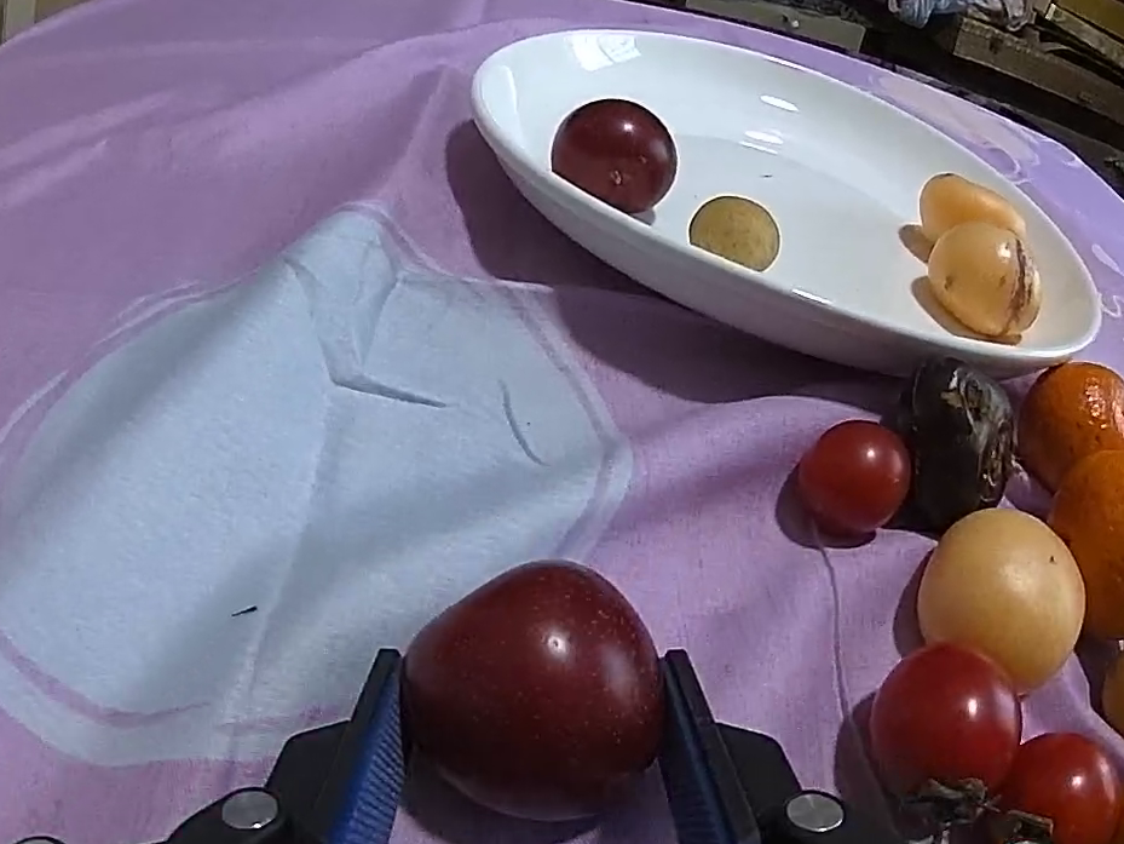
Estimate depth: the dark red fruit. roughly 0.096 m
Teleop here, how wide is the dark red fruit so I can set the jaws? roughly 0.038 m
